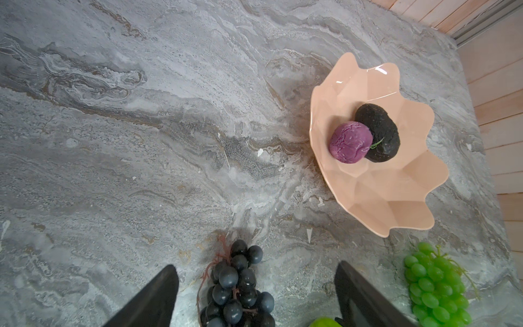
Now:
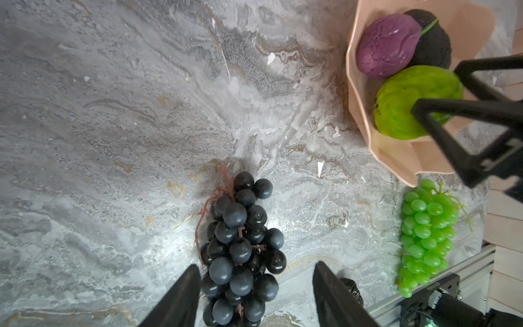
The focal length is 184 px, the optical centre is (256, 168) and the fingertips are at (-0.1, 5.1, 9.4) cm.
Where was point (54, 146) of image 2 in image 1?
[104, 224]
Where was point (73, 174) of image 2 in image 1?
[112, 245]
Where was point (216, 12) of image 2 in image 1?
[221, 129]
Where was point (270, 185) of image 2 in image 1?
[260, 251]
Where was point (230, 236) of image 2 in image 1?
[225, 298]
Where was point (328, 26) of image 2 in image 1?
[302, 126]
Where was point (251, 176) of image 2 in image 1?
[244, 243]
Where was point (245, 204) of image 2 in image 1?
[238, 268]
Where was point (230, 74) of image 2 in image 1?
[230, 166]
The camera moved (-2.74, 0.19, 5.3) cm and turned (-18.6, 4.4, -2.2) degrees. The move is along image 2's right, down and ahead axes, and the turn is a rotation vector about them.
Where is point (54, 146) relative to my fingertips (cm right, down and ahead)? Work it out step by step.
Same point in image 1: (104, 224)
Lens distortion: small
Corrected for the turn = (104, 224) rotated by (18.6, -4.4, 2.2) degrees = (85, 158)
Parallax in x = 85 - 54 = 31 px
Pixels from centre = 85 - 256 = -171 px
Depth = (focal length · move right - pixels from centre · move ahead) / parallax = (184 · (-2.74) - (-171) · 5.3) / 31 = (-504.16 - (-906.3)) / 31 = 402.14 / 31 = 13.0 cm
Right of the camera = (x - centre x) · depth / focal length = (54 - 256) · 13.0 / 184 = -14.3 cm
Down from the camera = (y - centre y) · depth / focal length = (146 - 168) · 13.0 / 184 = -1.6 cm
From the fingertips = (right, down, depth) - fingertips = (-14.3, -1.6, 13.0) - (-0.1, 5.1, 9.4) = (-14.2, -6.7, 3.6) cm
Would the fingertips close on that exact spot? no
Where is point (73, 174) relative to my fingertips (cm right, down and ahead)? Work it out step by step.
Same point in image 1: (112, 245)
Lens distortion: small
Corrected for the turn = (112, 245) rotated by (18.6, -4.4, 2.2) degrees = (98, 178)
Parallax in x = 98 - 73 = 25 px
Pixels from centre = 98 - 256 = -158 px
Depth = (focal length · move right - pixels from centre · move ahead) / parallax = (184 · (-2.74) - (-158) · 5.3) / 25 = (-504.16 - (-837.4)) / 25 = 333.24 / 25 = 13.3 cm
Right of the camera = (x - centre x) · depth / focal length = (73 - 256) · 13.3 / 184 = -13.2 cm
Down from the camera = (y - centre y) · depth / focal length = (174 - 168) · 13.3 / 184 = 0.4 cm
From the fingertips = (right, down, depth) - fingertips = (-13.2, 0.4, 13.3) - (-0.1, 5.1, 9.4) = (-13.1, -4.7, 3.9) cm
Would the fingertips close on that exact spot? no
